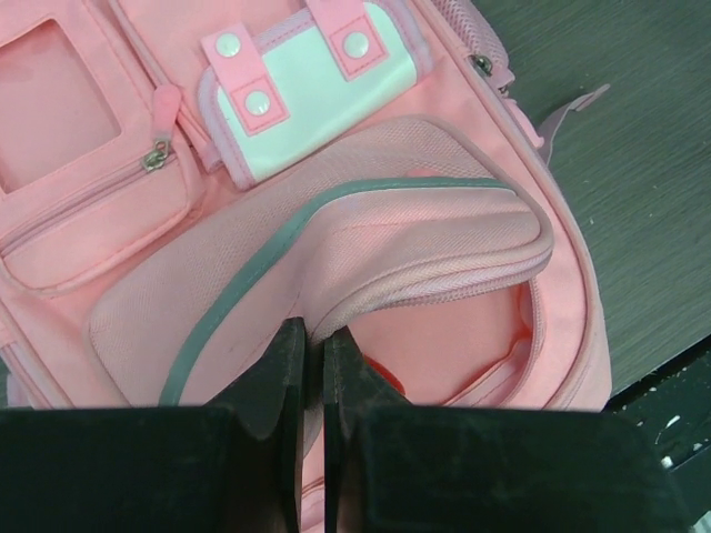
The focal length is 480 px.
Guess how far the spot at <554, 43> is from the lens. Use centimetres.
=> Roughly 41.3 centimetres.
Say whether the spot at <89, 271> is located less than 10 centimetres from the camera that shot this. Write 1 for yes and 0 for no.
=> 0
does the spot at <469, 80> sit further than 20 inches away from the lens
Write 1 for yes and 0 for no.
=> 0
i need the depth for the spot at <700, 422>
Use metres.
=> Roughly 0.407 metres.
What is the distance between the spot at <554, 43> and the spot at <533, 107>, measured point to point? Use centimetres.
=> Roughly 5.8 centimetres.
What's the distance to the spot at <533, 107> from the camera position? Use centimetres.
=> Roughly 40.9 centimetres.
